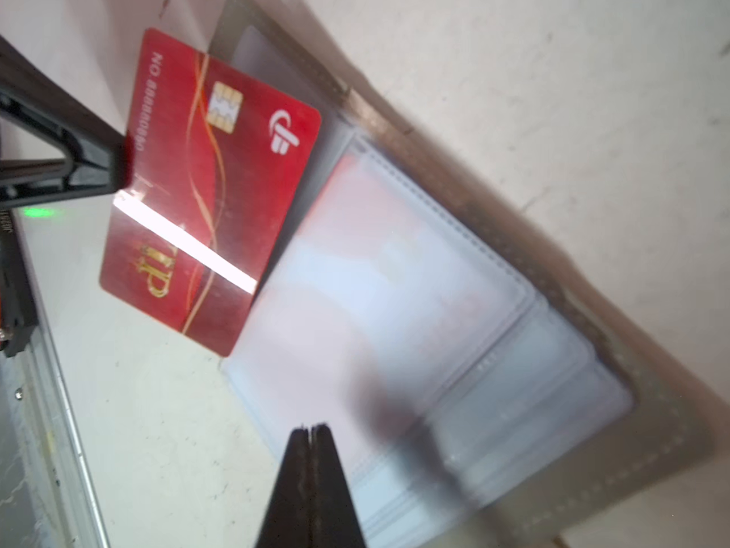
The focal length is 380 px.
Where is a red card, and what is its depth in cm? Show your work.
Pixel: (209, 197)
Edge pixels: (144, 312), (237, 70)
Size in pixels = sqrt((237 - 144)**2 + (312 - 70)**2) = 259 px
Real size ~ 8.7 cm
Depth = focal length * real size / size in pixels = 380 * 8.7 / 259 = 12.8 cm
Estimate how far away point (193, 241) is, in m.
0.12
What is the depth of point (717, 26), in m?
0.06
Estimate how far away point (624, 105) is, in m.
0.07
